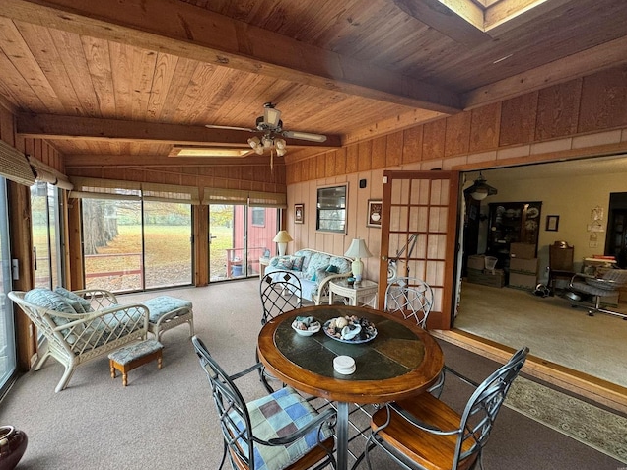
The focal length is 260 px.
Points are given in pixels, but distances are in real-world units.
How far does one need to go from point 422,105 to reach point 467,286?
486 centimetres

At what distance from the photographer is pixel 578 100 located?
7.62 feet

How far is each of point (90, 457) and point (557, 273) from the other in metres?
7.30

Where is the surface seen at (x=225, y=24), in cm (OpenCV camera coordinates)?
(-54, -130, 163)

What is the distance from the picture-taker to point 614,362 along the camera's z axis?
2744 millimetres

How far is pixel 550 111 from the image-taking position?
8.11 ft

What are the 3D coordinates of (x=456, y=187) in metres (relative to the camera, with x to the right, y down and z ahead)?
(1.79, -0.59, 3.28)

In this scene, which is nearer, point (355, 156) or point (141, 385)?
point (141, 385)

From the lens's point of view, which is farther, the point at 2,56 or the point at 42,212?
the point at 42,212

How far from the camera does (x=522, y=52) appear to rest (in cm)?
214

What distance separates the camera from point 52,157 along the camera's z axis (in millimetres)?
3705

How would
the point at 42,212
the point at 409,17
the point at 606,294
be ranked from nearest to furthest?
1. the point at 409,17
2. the point at 42,212
3. the point at 606,294

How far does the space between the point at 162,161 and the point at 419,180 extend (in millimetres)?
4514

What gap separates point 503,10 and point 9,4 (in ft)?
8.71

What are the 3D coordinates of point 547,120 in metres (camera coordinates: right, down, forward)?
(2.22, -1.08, 2.49)

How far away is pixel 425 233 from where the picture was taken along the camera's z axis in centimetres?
357

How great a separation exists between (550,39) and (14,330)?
521 cm

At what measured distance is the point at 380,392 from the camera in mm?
1232

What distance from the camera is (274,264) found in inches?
209

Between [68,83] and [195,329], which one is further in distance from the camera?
[195,329]

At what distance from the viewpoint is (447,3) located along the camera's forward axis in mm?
1515

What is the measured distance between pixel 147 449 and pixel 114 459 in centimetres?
17

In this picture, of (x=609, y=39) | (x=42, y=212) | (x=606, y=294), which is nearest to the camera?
(x=609, y=39)
